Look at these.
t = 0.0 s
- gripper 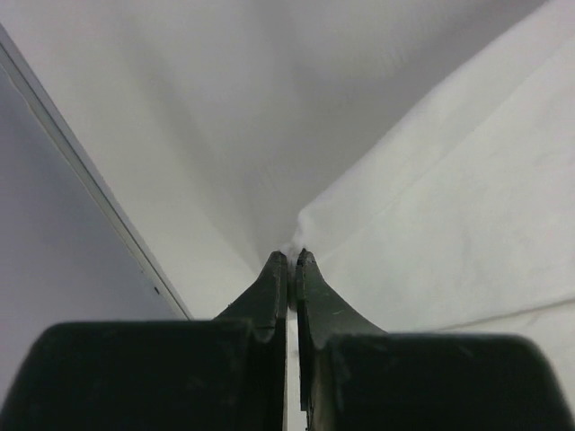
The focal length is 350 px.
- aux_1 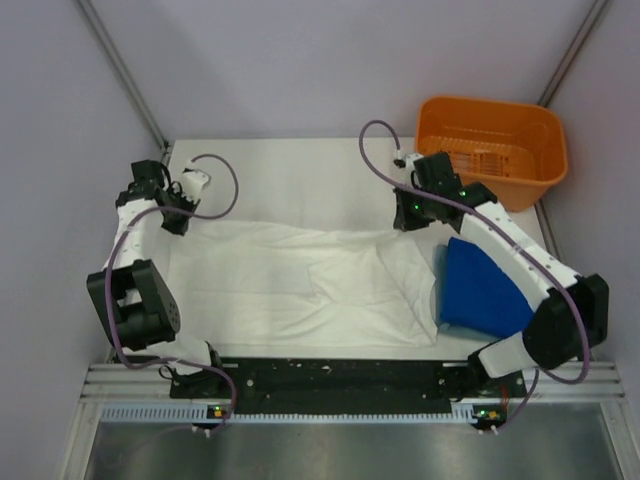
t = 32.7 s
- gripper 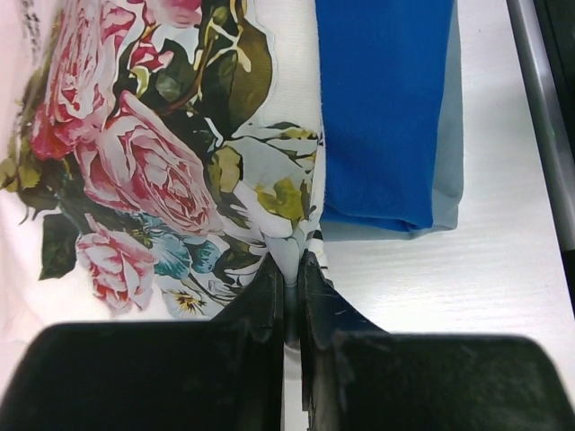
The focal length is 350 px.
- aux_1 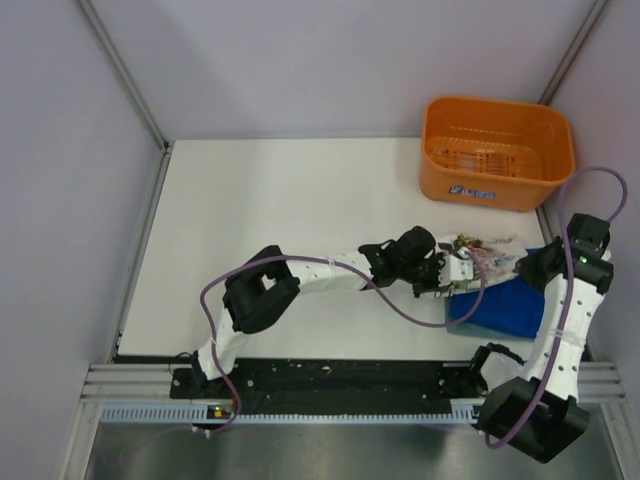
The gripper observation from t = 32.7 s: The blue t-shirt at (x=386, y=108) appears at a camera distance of 15 cm.
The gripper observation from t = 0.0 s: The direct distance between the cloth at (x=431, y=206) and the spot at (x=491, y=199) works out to 4 cm.
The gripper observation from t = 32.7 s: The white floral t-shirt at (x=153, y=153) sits 12 cm from the camera.
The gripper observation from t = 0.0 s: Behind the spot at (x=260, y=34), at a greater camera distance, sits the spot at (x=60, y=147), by 10 cm.
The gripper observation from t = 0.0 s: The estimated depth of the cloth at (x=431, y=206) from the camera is 24 cm.
